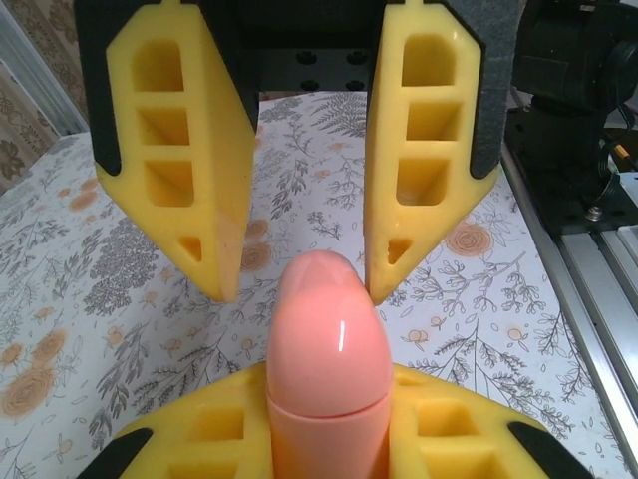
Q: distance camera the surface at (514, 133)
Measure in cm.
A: ~41.7 cm
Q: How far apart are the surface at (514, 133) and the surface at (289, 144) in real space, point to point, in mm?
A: ~273 mm
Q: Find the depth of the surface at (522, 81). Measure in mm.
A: ~323 mm
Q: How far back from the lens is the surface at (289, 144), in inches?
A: ~20.5 in
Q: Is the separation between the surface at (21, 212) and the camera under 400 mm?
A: Nope
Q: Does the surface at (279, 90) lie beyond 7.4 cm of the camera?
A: Yep
